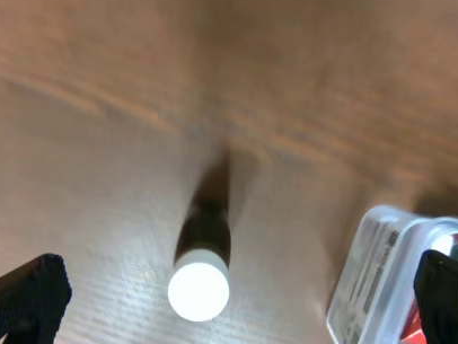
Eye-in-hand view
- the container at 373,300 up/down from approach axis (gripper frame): down by 11.4 cm
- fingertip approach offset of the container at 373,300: 8.8 cm
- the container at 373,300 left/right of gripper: right
